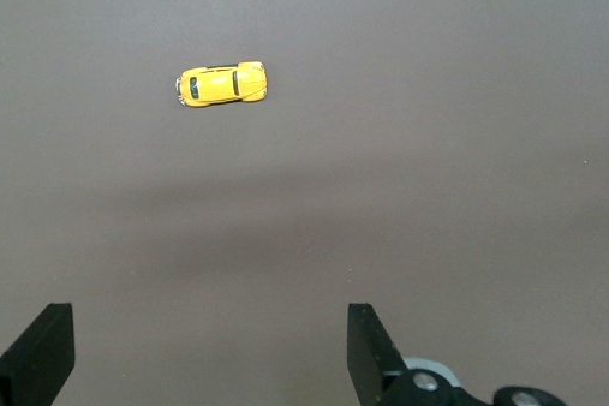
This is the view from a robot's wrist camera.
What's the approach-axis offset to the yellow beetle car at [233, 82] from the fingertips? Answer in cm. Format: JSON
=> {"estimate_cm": 40.1}
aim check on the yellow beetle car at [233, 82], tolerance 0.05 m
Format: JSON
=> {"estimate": false}
